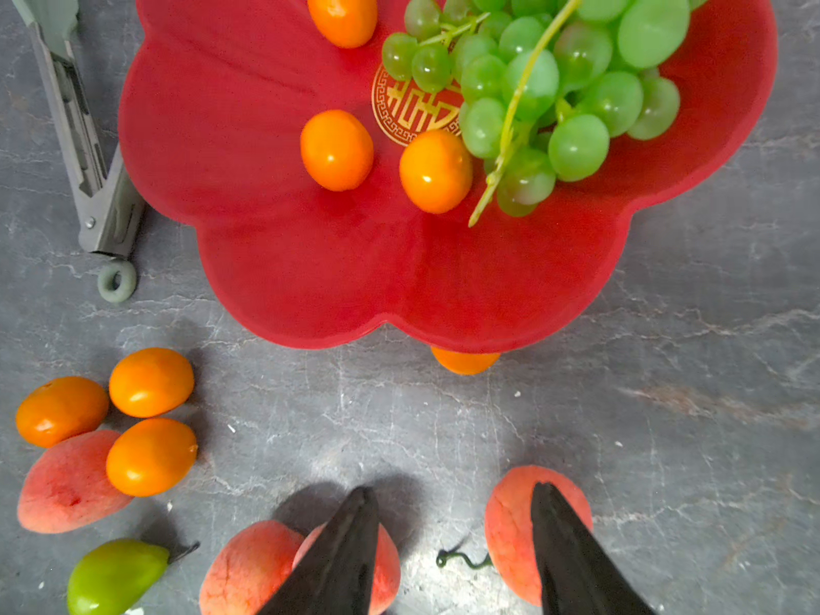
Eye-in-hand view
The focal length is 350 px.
[request] In standard image pixel coordinates, would the check x(the pear) > x(the lone peach) pass?
[reply] no
[request] Which side of the pear do I put my fingers on to slide it closer to the gripper, right or left, in the camera view?
[reply] left
